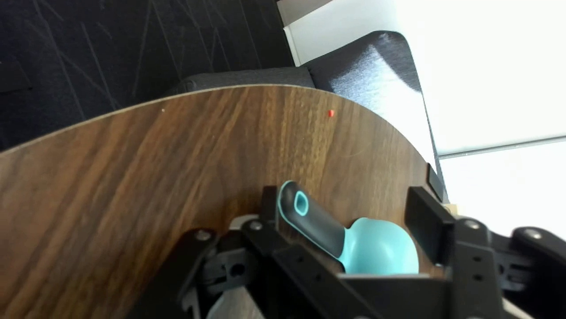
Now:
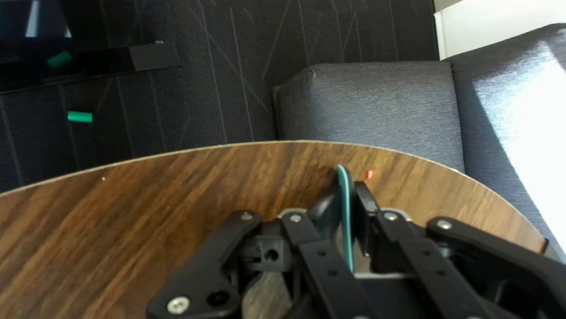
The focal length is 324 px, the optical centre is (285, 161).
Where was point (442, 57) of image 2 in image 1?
[297, 65]
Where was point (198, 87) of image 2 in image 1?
[57, 111]
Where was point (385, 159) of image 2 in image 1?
[337, 102]
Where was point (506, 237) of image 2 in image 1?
[409, 162]
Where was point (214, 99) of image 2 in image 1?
hidden
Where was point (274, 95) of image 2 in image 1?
hidden
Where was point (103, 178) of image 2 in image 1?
[163, 109]
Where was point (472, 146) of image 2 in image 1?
hidden
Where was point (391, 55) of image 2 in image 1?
[255, 66]
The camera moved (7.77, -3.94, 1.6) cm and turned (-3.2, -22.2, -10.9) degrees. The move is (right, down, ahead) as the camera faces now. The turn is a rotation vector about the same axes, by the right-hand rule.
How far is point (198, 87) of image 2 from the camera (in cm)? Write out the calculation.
Match in image 1: (57, 111)
Lens distortion: small
Corrected for the turn = (57, 111) rotated by (3.2, 22.2, 10.9) degrees = (221, 76)
Shift in x = 221 - 198 = 23 px
Pixels from centre = 221 - 285 = -64 px
Depth = (focal length * move right - pixels from centre * move ahead) / shift = (324 * 7.77 - (-64) * 1.6) / 23 = (2517.48 - (-102.4)) / 23 = 2619.88 / 23 = 113.9 cm
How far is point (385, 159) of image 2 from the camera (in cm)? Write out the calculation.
Match in image 1: (337, 102)
Lens distortion: small
Corrected for the turn = (337, 102) rotated by (3.2, 22.2, 10.9) degrees = (498, 98)
Shift in x = 498 - 385 = 113 px
Pixels from centre = 498 - 285 = 213 px
Depth = (focal length * move right - pixels from centre * move ahead) / shift = (324 * 7.77 - 213 * 1.6) / 113 = (2517.48 - 340.8) / 113 = 2176.68 / 113 = 19.3 cm
